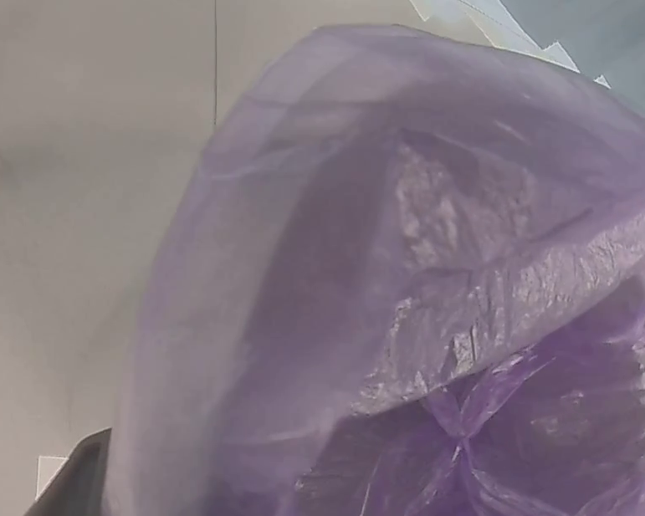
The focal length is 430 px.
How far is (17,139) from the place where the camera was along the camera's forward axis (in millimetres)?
246

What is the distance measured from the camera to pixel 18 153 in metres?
0.246

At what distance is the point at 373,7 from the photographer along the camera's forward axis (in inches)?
20.59

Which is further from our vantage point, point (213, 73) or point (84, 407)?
point (213, 73)

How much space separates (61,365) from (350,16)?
0.485 metres

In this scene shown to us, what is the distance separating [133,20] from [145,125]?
0.110m

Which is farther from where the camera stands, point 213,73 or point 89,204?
point 213,73

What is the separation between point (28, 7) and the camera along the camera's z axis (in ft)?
0.872

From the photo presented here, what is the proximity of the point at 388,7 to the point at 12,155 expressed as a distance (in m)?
0.501

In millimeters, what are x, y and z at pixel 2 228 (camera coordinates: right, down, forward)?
(-208, -17, 232)

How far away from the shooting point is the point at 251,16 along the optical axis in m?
0.401

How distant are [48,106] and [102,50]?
0.074 meters

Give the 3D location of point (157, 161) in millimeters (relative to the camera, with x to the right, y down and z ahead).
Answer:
(-123, -74, 310)

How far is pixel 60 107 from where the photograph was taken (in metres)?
0.270

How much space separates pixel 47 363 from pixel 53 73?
22.5 centimetres

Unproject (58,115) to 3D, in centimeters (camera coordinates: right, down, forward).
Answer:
(-19.0, -10.7, 26.8)

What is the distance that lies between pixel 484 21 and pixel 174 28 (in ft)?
1.827

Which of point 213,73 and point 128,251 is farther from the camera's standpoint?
point 213,73

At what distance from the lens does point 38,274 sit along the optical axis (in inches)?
9.55

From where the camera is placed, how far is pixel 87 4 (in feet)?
0.979

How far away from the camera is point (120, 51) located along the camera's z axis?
1.013 ft
